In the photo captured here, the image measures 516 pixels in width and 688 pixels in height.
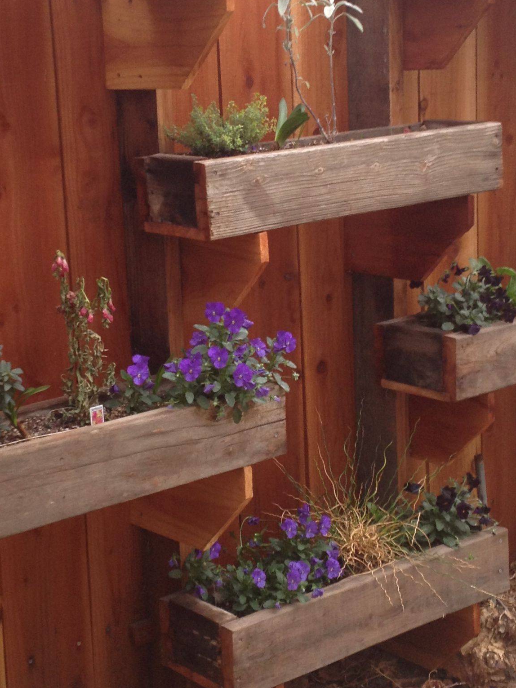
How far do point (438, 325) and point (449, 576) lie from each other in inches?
25.0

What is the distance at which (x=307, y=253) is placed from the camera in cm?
315

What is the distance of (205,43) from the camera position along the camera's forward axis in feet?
7.99

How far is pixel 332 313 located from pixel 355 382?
218mm

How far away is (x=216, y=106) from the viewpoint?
2823 mm

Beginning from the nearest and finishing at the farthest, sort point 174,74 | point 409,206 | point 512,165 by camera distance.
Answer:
point 174,74
point 409,206
point 512,165

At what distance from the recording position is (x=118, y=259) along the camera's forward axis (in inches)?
110

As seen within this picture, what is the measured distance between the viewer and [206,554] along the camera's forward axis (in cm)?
289

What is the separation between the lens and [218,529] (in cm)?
270

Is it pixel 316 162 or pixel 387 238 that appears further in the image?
pixel 387 238

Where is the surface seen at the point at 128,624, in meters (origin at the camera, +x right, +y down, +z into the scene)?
(-0.32, 0.68, 2.98)

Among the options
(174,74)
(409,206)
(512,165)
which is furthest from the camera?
(512,165)

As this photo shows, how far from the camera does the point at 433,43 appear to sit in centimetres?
301

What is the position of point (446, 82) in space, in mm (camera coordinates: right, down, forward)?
(522, -728, 3348)

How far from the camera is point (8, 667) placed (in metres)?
2.76

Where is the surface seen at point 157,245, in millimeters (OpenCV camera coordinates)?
(-224, -221, 2701)

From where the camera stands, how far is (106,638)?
9.64 ft

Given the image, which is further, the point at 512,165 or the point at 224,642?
the point at 512,165

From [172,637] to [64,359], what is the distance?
28.2 inches

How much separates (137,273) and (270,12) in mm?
738

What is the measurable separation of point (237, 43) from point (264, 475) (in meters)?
1.10

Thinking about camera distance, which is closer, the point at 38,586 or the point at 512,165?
the point at 38,586

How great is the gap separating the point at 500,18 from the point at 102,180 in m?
1.43
